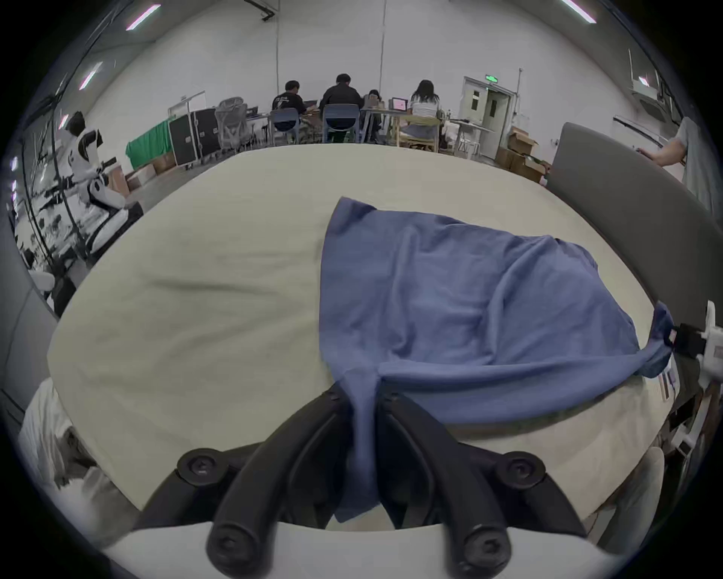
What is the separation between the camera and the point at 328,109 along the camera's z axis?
201.6 centimetres

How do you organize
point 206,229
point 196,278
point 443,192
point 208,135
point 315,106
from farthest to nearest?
1. point 208,135
2. point 315,106
3. point 443,192
4. point 206,229
5. point 196,278

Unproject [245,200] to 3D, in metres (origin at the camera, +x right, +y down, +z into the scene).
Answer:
(-0.295, -0.228, 0.461)

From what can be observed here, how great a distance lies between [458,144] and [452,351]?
13.643ft

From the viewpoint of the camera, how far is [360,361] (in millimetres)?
174

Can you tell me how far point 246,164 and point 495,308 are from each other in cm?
107.7

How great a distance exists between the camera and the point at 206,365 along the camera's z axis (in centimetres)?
18.2

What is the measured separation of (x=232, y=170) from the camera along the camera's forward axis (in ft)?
2.377

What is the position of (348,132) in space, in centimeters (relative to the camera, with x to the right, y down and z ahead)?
(-19.8, -236.2, 263.8)

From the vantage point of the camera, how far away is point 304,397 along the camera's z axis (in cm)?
17.4

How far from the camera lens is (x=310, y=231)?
1.160 feet

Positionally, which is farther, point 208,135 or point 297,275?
point 208,135

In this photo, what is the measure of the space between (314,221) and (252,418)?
331 mm

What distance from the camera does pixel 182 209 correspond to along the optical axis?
0.471 metres

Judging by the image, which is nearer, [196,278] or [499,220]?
[196,278]

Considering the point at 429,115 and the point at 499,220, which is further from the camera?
the point at 429,115

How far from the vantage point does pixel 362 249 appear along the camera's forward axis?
319 mm

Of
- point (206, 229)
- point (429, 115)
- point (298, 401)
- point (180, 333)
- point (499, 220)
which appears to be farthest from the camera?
point (429, 115)

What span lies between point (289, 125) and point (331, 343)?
11.219 feet

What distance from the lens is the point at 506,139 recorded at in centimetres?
405.5

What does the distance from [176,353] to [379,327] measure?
9.64 inches

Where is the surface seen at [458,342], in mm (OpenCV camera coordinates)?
(106, 57, 216)

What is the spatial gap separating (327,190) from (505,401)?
532 millimetres
